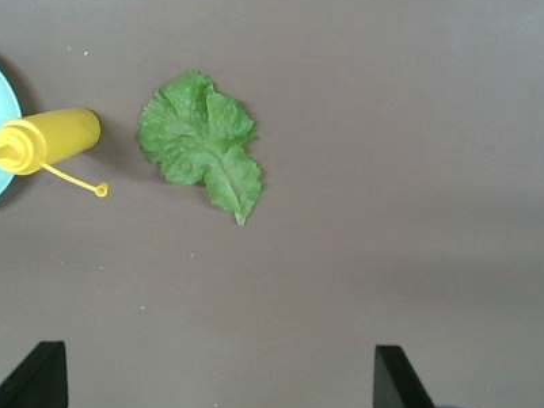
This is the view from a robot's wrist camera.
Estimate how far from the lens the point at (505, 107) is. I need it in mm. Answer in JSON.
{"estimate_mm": 547}

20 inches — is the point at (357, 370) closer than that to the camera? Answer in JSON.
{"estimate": false}

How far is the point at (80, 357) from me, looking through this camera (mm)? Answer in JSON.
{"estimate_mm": 639}

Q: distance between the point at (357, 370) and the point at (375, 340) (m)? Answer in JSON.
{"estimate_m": 0.043}

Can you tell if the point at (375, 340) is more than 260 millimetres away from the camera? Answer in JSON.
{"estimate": true}

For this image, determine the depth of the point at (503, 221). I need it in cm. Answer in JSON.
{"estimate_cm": 57.9}

